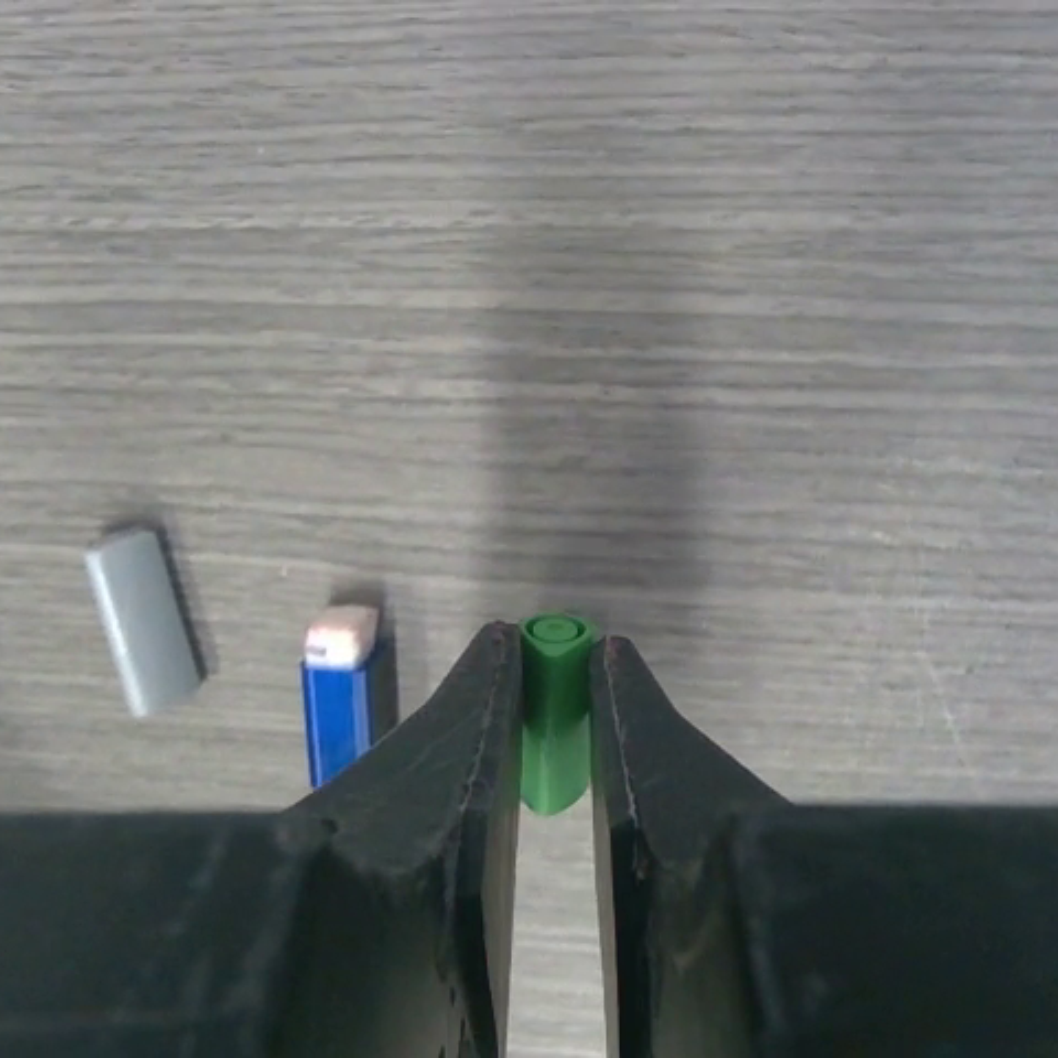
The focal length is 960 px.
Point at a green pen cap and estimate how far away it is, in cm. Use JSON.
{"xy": [554, 717], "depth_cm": 13.6}
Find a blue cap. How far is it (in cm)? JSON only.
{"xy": [340, 702], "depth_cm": 15.3}
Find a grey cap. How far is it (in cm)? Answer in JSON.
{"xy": [142, 622], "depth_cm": 15.8}
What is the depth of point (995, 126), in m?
0.13
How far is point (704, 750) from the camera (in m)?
0.10
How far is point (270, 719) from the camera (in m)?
0.17
